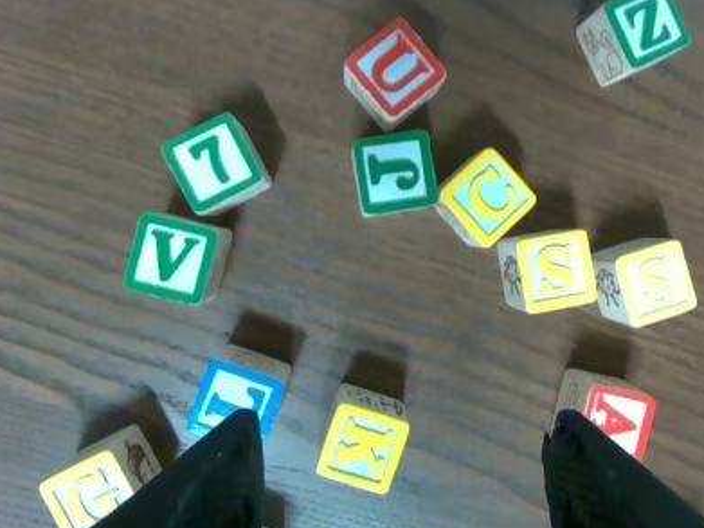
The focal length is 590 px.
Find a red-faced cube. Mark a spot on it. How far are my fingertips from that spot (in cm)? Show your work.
Where the fingertips would meet: at (394, 443), depth ≈ 9.5 cm
Red-faced cube: at (393, 72), depth ≈ 23.0 cm
Ahead = object depth − fingertip depth = 23.0 − 9.5 = 13.5 cm
Right of the fingertips ≈ -0.2 cm
Down from the fingertips ≈ -9.8 cm
Total distance = √(ahead² + right² + down²) = √(13.5² + (-0.2)² + (-9.8)²) = 16.7 cm
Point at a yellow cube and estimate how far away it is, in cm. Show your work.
Position in the image: (546, 260)
Opposite edges: (540, 233), (553, 311)
Apparent size = √((553 − 540)² + (311 − 233)²) = 79 px
Physical size ≈ 3.2 cm
Distance = focal length × physical size ÷ apparent size = 590 × 3.2 ÷ 79 = 23.9 cm
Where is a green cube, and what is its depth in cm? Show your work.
Position in the image: (393, 166)
Opposite edges: (388, 135), (400, 212)
Apparent size = √((400 − 388)² + (212 − 135)²) = 78 px
Physical size ≈ 3.0 cm
Distance = focal length × physical size ÷ apparent size = 590 × 3.0 ÷ 78 = 22.7 cm
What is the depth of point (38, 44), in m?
0.246
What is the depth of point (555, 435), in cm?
9.0
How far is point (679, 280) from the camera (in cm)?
24.2
